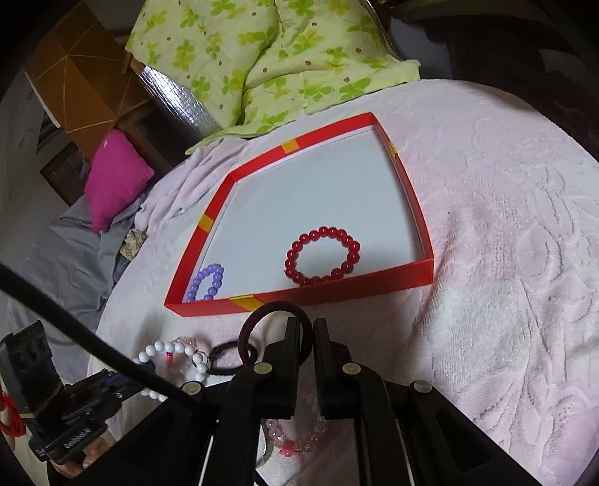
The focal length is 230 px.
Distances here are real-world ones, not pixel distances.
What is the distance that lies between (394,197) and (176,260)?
0.361 m

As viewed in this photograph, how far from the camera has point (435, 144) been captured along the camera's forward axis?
0.707ft

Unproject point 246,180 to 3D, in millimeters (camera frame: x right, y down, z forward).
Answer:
(-98, -144, 372)

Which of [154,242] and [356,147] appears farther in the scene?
[154,242]

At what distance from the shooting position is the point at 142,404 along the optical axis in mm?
205

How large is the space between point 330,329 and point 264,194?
22.0cm

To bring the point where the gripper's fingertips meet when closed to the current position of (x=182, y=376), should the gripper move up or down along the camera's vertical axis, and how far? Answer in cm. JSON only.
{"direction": "down", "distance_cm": 8.4}

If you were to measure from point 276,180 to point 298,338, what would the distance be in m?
0.261

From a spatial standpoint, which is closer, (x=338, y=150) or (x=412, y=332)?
(x=412, y=332)

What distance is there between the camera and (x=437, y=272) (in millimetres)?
140

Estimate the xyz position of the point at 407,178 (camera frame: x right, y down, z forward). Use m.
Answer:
(0.084, -0.068, 0.163)

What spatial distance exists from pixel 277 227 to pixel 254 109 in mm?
681

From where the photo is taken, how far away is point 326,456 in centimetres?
10.4

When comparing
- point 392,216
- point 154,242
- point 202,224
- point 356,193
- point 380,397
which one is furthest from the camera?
point 154,242

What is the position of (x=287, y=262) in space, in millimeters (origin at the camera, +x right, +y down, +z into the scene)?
(-14, -1, 202)

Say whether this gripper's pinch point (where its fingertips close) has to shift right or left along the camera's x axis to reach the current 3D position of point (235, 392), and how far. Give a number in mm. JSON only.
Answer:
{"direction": "left", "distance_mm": 24}

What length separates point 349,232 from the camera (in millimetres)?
193

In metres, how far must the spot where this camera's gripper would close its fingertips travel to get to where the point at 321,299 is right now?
0.039

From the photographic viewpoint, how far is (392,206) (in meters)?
0.188

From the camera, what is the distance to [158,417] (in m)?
0.050

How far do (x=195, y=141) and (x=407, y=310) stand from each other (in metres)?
1.182

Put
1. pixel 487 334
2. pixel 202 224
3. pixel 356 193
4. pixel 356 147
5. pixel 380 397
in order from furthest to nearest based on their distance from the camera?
pixel 202 224 > pixel 356 147 > pixel 356 193 > pixel 487 334 > pixel 380 397

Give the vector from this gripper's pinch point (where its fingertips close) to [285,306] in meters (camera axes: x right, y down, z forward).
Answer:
(-0.012, -0.011, 0.005)

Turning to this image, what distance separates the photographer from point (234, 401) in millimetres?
60

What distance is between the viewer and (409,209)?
0.584 feet

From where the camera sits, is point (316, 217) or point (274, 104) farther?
point (274, 104)

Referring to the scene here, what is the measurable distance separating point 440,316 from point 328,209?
0.481ft
